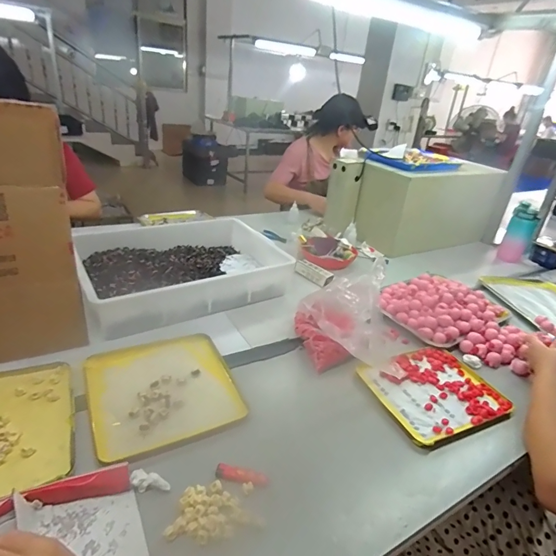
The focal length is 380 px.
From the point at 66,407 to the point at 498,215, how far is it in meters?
1.622

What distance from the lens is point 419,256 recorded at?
53.92 inches

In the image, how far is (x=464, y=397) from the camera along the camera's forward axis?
72.4 cm

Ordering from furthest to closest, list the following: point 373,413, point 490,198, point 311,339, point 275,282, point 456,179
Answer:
point 490,198 → point 456,179 → point 275,282 → point 311,339 → point 373,413

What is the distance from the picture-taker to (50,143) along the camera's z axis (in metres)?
0.629

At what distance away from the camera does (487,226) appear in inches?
60.32

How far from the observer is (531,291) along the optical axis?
114.7 centimetres

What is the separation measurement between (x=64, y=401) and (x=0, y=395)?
9.6 centimetres

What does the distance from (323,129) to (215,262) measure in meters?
0.997

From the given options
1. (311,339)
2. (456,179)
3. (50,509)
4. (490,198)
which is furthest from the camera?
(490,198)

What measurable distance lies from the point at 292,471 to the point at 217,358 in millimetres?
247

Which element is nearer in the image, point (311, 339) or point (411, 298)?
point (311, 339)

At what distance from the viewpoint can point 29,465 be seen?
51.6cm

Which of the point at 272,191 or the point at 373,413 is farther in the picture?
the point at 272,191

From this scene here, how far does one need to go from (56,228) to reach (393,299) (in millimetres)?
771

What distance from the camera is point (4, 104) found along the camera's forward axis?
56.4 cm

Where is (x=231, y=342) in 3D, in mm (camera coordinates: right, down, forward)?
(-100, 138, 804)

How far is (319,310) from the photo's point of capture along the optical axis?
0.771 meters

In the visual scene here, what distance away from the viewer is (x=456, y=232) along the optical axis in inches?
57.30

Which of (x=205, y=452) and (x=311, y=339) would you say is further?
(x=311, y=339)

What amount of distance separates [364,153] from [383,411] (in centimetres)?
98.3

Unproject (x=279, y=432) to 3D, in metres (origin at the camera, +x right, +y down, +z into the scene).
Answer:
(0.002, 0.262, 0.638)

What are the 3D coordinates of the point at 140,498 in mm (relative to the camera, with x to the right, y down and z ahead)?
(-182, 292, 497)
